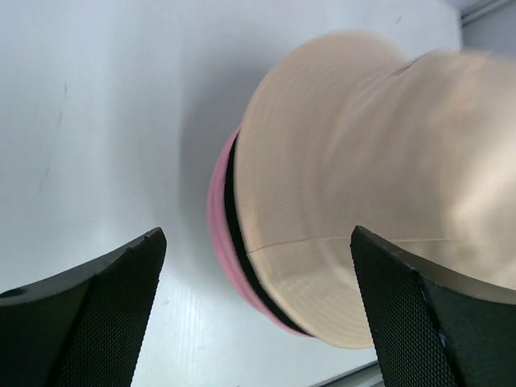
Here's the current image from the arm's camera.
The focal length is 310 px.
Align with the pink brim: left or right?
Left.
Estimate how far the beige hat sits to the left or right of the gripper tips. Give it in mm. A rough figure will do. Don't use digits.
Fifty-eight millimetres to the right.
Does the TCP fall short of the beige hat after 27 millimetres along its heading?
Yes.
